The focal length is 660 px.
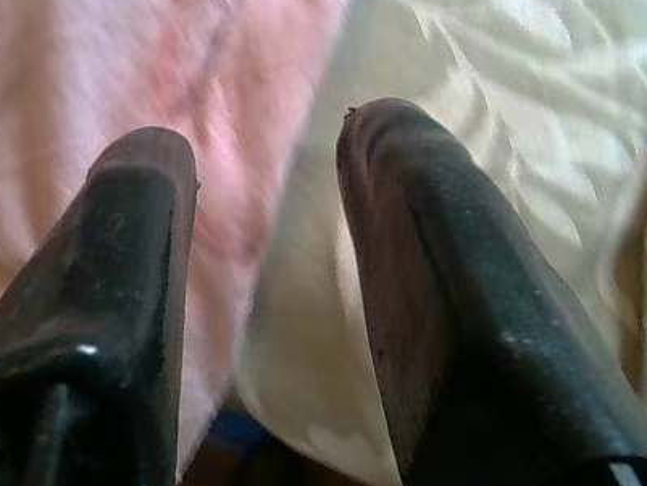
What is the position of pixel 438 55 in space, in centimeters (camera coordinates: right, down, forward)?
(3.7, -6.1, 21.6)

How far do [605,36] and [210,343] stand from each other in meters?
0.164

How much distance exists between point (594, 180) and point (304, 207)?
9.2 cm

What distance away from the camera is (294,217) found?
20.3 cm

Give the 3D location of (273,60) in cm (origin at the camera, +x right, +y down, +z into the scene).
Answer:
(-1.6, -5.5, 19.3)

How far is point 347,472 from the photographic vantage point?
24.9 cm

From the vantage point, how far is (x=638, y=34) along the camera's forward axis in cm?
22.2

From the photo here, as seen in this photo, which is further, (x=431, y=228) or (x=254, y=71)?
(x=254, y=71)

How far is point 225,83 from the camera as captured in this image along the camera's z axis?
0.632 ft

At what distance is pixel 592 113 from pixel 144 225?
0.183 metres

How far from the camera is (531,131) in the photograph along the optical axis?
0.214 metres

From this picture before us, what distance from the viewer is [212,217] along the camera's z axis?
0.622ft

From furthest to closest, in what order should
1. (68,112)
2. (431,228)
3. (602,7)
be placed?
(602,7), (68,112), (431,228)

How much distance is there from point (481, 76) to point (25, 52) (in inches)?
5.73

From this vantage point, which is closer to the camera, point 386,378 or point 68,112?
point 386,378

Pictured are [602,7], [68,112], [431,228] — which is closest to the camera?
[431,228]

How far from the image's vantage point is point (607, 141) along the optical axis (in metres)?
0.214

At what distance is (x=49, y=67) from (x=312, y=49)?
80 millimetres

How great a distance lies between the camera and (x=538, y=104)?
0.215 m

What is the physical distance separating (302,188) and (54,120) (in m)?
0.079

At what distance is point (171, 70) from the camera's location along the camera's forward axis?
19.4 cm

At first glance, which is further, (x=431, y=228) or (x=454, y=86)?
(x=454, y=86)

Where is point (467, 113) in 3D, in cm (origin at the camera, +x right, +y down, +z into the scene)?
(4.6, -4.2, 21.3)
